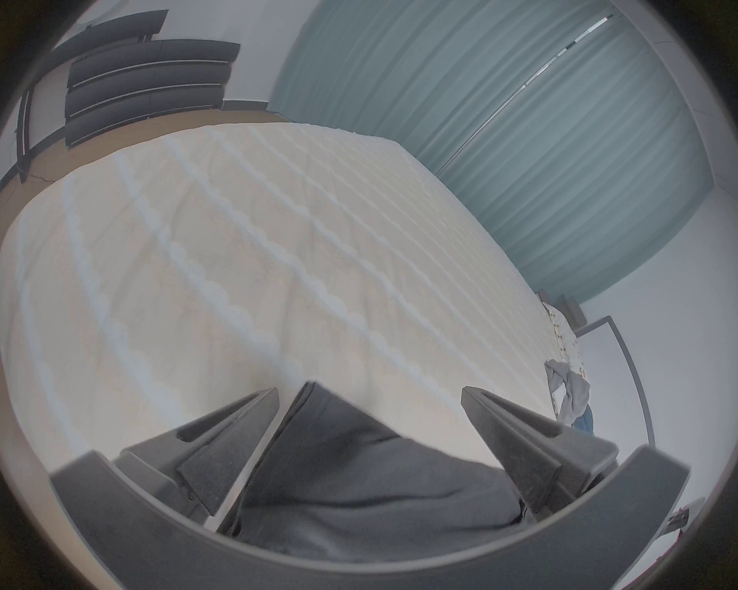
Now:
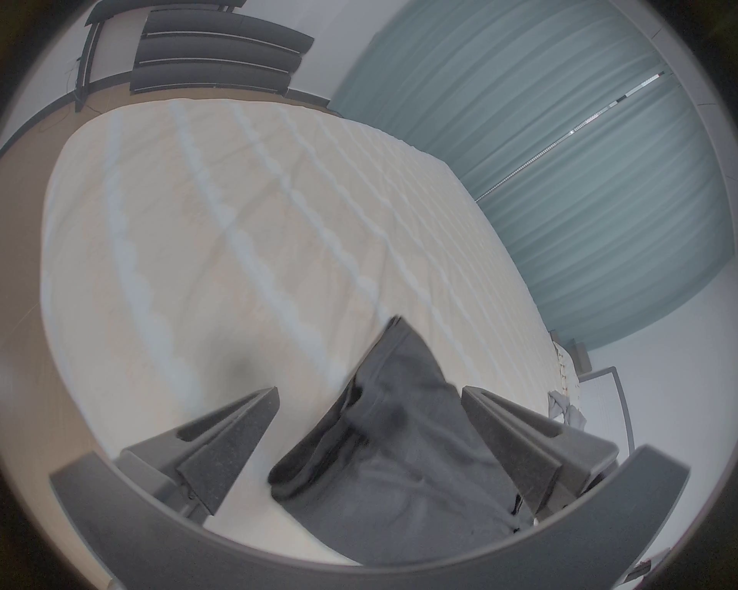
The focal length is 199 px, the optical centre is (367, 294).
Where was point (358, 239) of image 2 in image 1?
[253, 280]
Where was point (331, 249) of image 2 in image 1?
[215, 308]
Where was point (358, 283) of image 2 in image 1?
[252, 341]
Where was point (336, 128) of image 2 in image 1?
[241, 139]
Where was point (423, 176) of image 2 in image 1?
[363, 164]
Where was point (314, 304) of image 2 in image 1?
[198, 387]
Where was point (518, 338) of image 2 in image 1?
[501, 319]
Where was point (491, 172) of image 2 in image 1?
[447, 142]
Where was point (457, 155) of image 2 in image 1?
[409, 132]
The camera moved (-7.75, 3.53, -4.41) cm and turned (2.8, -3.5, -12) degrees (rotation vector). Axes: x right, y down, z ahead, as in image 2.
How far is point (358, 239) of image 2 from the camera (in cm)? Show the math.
Same point in image 1: (253, 280)
Lens distortion: too large to triangulate
Depth by eye ≈ 21.3 cm
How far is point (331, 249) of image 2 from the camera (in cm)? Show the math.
Same point in image 1: (215, 308)
Lens distortion: too large to triangulate
Depth by eye ≈ 18.3 cm
